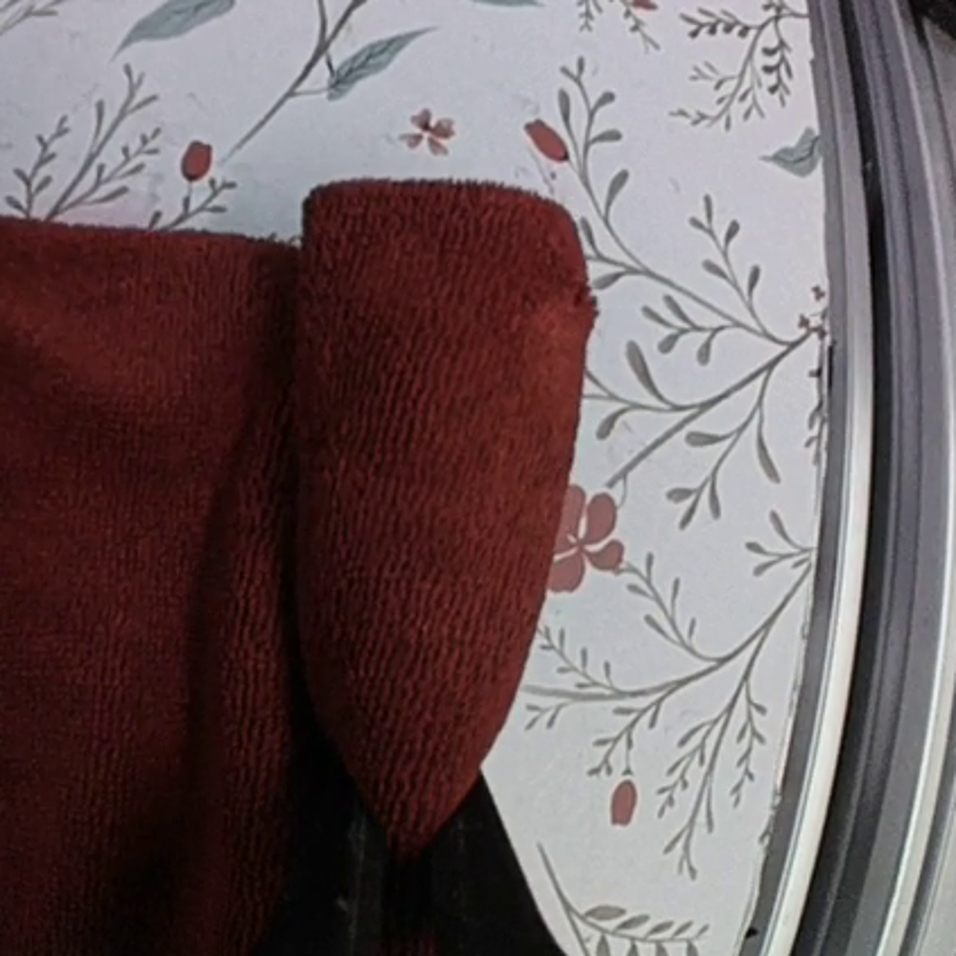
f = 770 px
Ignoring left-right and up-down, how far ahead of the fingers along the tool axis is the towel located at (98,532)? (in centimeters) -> 1.7
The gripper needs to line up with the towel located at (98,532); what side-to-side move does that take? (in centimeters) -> left by 4.1
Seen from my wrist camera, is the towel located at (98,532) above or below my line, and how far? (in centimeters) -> up by 3.0
